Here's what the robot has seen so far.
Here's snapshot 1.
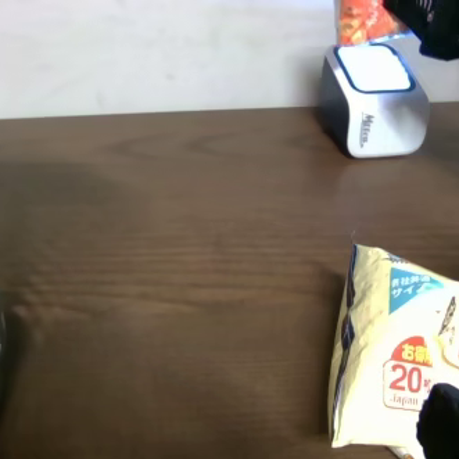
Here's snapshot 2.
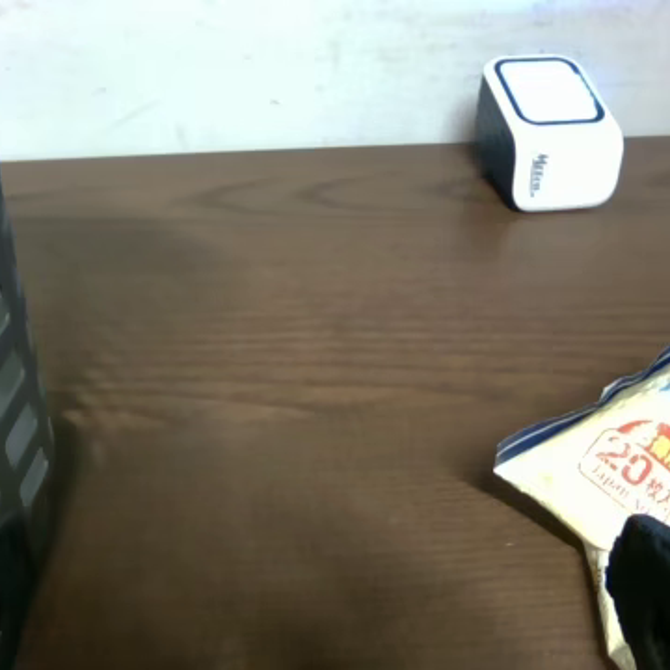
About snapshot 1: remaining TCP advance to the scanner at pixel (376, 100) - 39 cm
